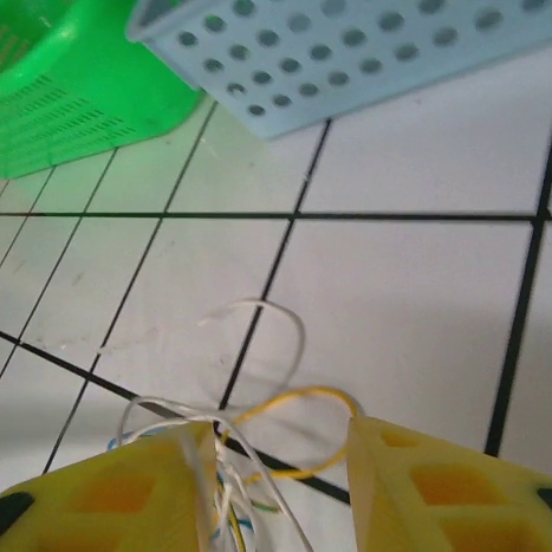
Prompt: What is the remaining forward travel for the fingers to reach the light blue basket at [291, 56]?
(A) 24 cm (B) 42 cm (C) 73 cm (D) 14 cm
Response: (D)

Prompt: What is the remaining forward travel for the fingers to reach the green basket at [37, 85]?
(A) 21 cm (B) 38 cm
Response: (A)

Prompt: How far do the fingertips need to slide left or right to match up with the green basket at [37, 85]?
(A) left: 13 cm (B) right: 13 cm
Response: (A)

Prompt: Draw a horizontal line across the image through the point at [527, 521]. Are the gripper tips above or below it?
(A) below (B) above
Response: (B)

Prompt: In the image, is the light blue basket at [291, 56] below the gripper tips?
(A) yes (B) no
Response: (B)

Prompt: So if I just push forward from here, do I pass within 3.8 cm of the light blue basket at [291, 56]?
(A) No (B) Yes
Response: (A)

